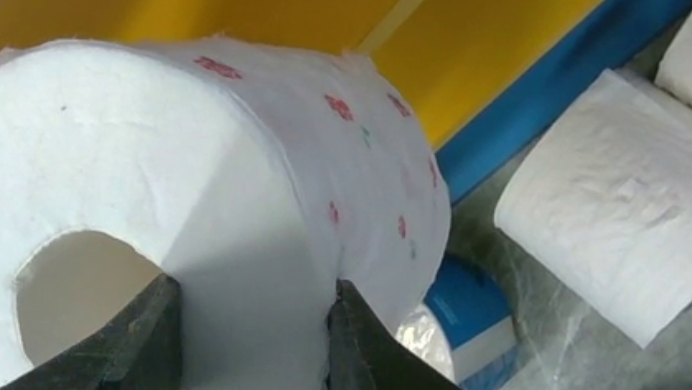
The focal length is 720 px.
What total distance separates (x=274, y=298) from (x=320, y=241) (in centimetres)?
1.3

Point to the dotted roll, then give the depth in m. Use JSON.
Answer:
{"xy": [229, 140], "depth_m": 0.126}

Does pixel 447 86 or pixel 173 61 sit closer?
pixel 173 61

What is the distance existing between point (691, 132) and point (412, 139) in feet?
0.66

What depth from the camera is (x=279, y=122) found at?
5.28 inches

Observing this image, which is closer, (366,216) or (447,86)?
(366,216)

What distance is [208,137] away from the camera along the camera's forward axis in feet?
0.41

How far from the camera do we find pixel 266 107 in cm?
13.3

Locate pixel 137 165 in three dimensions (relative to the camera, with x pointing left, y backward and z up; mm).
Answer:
(39, -130, 5)

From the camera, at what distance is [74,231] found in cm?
13.6

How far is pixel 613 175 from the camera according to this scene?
35.1 cm

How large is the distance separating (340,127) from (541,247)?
0.820 feet

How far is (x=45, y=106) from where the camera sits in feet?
0.43

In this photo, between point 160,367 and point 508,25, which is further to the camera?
point 508,25

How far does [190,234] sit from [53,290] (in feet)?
0.13

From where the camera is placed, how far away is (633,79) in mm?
369

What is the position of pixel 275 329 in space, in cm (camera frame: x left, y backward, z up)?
(1.3, -13.0, -2.5)

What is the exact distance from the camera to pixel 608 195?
1.151 feet
